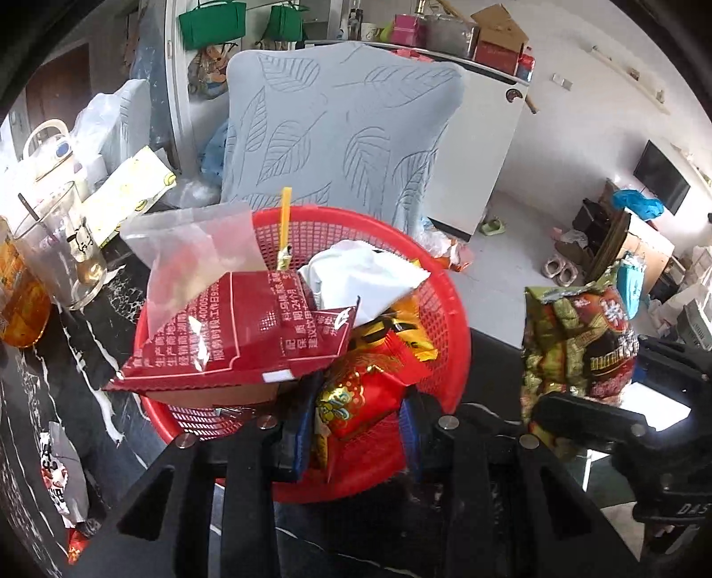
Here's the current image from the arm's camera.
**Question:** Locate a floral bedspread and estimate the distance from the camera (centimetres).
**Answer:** I can't answer that: there isn't a floral bedspread in the photo.

**Question:** Find a red snack packet and give the pixel.
**Answer:** (356, 391)

**Question:** What distance is point (124, 314) from the camera at?
**Answer:** It's roughly 17.6cm from the lens.

